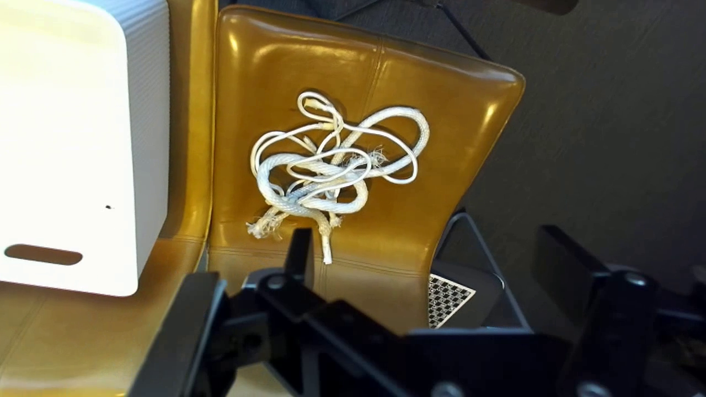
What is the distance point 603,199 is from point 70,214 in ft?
5.972

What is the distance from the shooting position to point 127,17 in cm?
40.1

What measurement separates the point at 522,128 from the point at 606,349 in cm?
153.8

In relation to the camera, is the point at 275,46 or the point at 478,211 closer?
the point at 275,46

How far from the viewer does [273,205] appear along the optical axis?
692 mm

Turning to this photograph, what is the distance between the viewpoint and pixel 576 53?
1.343 metres

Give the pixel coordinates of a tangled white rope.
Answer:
(317,165)

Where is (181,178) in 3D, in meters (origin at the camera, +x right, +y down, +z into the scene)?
(-0.269, -0.030, 0.639)

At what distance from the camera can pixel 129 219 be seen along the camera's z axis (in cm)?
48.4

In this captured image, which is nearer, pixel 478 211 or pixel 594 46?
pixel 594 46

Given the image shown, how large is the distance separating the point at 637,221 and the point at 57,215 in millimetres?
2054

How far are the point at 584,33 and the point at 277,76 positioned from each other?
1.192 meters

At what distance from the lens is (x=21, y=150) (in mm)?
585

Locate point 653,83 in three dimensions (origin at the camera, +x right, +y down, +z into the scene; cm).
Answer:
(106.0, -40.3, 142.1)

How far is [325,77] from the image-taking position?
1.899 ft

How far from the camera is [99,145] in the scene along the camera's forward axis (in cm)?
59.1

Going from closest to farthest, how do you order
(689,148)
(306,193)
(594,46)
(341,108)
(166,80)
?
1. (166,80)
2. (341,108)
3. (306,193)
4. (594,46)
5. (689,148)

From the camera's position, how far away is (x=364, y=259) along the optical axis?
0.753 m
